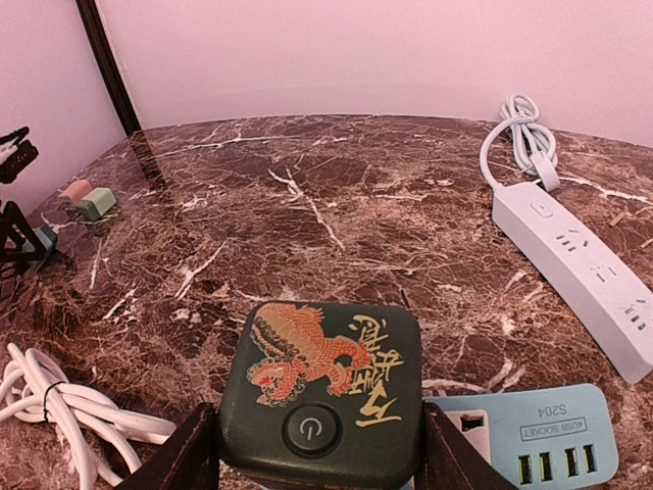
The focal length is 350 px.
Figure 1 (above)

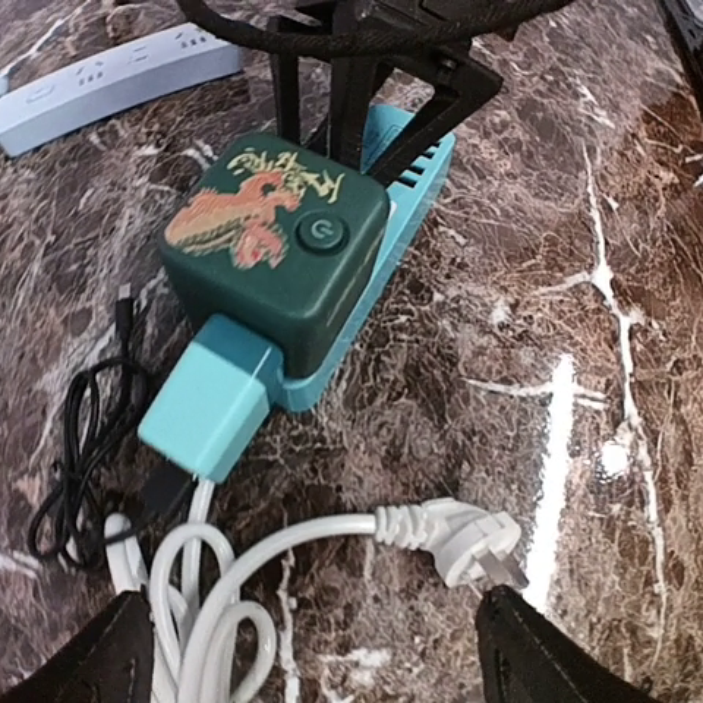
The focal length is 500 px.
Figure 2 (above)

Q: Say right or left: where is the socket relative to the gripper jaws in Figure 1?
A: Right
